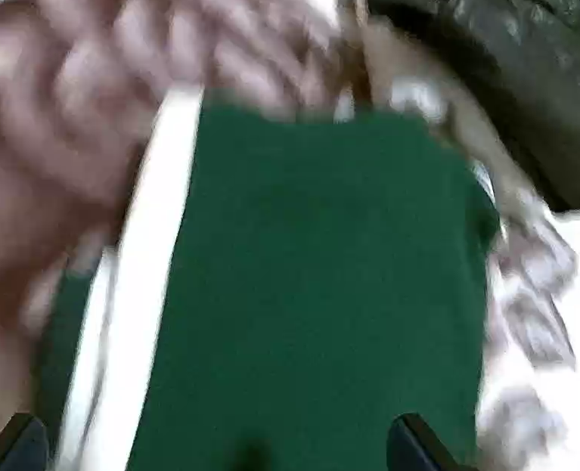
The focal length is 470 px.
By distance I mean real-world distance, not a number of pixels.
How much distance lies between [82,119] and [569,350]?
56.3cm

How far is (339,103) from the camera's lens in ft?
1.248

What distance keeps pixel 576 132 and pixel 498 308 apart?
0.599 ft

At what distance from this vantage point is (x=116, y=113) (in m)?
0.262

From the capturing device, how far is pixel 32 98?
0.772ft

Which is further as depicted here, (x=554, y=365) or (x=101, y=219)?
(x=554, y=365)

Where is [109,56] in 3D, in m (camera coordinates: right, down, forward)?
(-0.114, -0.122, 0.275)

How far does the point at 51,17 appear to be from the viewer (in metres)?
0.262

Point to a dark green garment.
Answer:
(308, 318)

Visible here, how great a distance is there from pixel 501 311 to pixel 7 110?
428 millimetres

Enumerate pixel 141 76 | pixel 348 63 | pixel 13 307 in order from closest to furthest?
pixel 13 307, pixel 141 76, pixel 348 63

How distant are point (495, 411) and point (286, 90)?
314mm

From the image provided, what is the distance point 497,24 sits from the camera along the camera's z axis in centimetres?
32.1

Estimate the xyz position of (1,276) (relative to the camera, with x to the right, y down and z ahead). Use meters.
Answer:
(-0.139, 0.017, 0.194)

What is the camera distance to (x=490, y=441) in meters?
0.337

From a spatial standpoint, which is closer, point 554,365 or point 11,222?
point 11,222

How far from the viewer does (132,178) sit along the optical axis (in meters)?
0.252

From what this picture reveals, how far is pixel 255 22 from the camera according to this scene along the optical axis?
0.367 m
